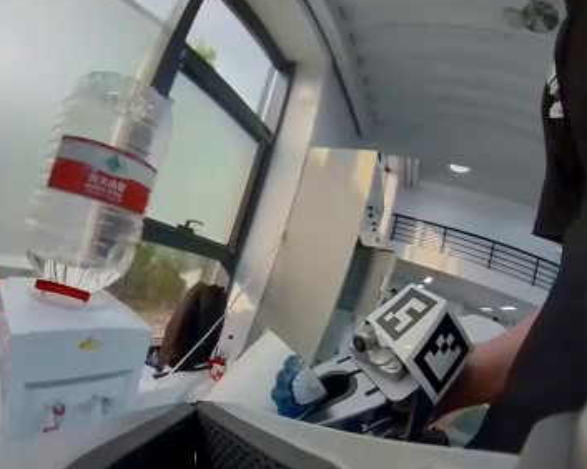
What's the z-distance of the point at (187,202) from the camera? Report lengths in cm. Return JSON. -> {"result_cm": 124.9}
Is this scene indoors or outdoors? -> It is indoors, in a room with large windows and ceiling lights.
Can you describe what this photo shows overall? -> The photo is a tilted view of a bright indoor room with large dark-framed windows on the left and a railing in the background. A big clear water bottle sits upside down on a white water dispenser. Near the middle, a person's arm reaches toward a device that has black-and-white square markers on it.
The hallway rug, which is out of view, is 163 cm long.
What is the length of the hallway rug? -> The hallway rug is 163 cm long.
Would you say the point at (158,376) is behind the dispenser at pixel (72,370), depth-wise, from the camera's view? Return JSON. -> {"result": true}
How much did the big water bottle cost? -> I can't tell the bottle's price from the photo.
